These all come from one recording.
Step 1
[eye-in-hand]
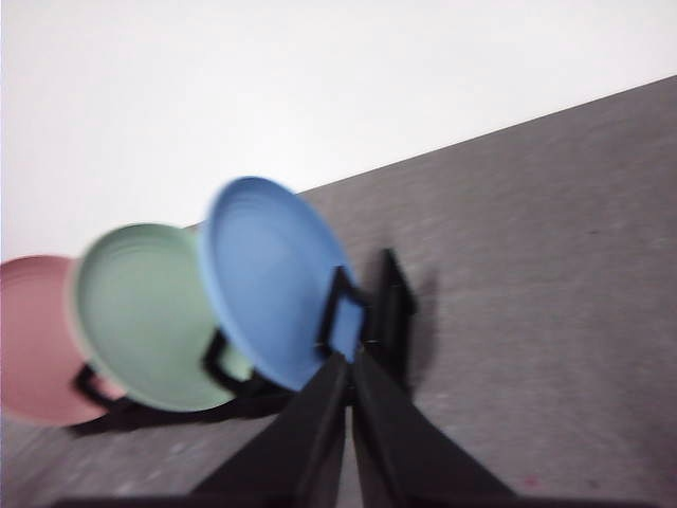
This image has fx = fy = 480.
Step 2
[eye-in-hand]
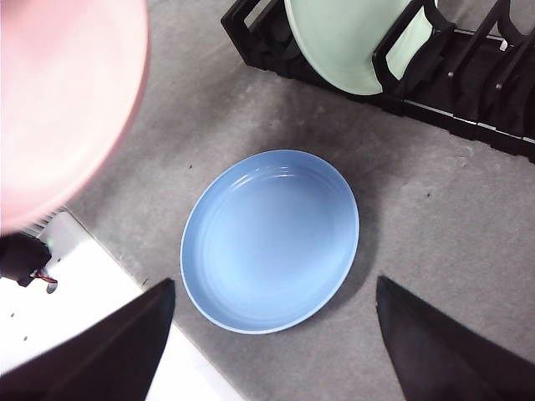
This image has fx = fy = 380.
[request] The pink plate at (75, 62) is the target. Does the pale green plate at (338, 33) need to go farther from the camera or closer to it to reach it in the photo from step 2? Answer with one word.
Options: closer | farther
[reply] closer
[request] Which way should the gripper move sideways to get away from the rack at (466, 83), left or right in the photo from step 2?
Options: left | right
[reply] left
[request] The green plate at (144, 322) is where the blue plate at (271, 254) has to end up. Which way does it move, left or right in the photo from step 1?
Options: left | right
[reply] left
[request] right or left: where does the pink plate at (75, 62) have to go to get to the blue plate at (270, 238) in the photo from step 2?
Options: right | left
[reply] right
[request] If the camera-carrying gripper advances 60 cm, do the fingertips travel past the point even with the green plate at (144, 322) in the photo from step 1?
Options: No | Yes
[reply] Yes
